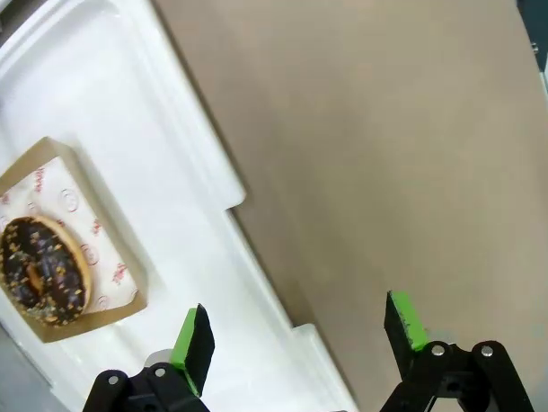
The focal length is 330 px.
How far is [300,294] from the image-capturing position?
0.764 feet

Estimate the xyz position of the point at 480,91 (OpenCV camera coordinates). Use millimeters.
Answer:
(144, -80, 186)

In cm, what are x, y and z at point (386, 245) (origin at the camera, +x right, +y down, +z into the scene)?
(8.0, 2.7, 22.0)

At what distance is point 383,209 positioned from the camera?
0.212 metres

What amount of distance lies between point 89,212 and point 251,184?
0.120 metres

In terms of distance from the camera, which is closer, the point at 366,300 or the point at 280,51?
the point at 280,51

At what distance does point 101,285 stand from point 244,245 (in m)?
0.123

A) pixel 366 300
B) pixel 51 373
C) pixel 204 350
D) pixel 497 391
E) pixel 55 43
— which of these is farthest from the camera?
pixel 51 373

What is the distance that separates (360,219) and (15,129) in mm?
264

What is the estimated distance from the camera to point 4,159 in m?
0.195

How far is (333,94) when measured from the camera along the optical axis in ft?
0.625

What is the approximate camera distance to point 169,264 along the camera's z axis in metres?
0.220

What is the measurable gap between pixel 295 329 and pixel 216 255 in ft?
0.247

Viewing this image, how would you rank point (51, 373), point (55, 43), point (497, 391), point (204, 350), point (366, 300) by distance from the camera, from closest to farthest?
point (497, 391)
point (204, 350)
point (55, 43)
point (366, 300)
point (51, 373)

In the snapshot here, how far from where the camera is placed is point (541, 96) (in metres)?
0.182

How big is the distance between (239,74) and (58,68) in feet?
0.415

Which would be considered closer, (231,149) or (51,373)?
(231,149)

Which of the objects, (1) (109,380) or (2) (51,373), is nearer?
(1) (109,380)

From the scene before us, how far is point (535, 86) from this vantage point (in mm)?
180

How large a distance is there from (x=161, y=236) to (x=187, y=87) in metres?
0.101

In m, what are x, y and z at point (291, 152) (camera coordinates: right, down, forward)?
(0.011, -0.033, 0.202)

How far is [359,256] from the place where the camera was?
0.223 metres

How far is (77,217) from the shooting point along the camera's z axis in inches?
8.22
